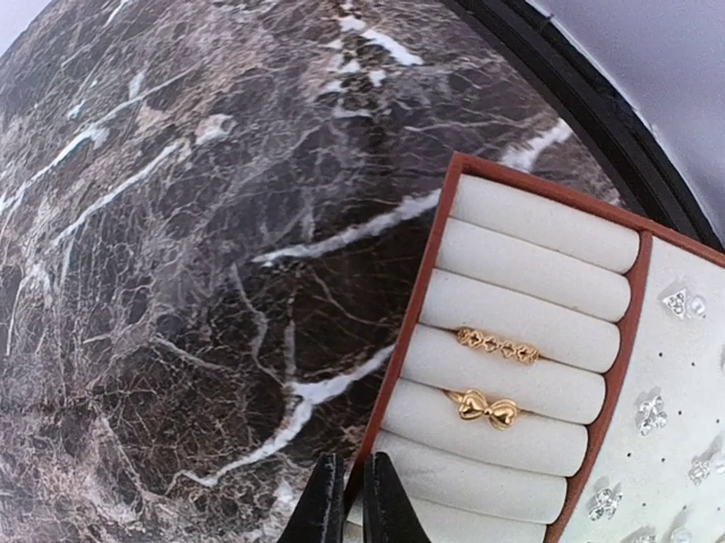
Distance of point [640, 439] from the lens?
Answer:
Approximately 8.8 centimetres
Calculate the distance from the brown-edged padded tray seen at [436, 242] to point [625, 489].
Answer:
Approximately 9.9 centimetres
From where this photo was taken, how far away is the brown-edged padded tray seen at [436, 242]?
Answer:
Approximately 9.8 centimetres
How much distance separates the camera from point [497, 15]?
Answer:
Approximately 13.1 centimetres
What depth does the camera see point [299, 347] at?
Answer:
Approximately 12.1 centimetres
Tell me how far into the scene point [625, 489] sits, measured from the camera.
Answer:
Approximately 8.7 centimetres
